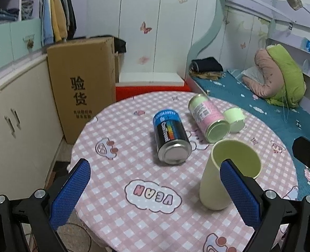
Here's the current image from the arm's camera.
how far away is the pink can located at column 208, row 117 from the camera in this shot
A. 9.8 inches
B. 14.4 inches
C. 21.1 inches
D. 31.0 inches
B
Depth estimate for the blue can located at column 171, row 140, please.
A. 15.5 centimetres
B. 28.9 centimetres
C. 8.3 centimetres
B
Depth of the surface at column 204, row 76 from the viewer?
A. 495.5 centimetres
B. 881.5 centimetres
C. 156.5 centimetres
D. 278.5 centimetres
C
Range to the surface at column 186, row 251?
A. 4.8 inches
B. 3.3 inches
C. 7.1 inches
C
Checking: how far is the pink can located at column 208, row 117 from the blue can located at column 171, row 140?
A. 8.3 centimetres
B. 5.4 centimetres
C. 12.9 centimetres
C
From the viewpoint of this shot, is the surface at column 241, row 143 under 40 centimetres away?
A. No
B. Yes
B
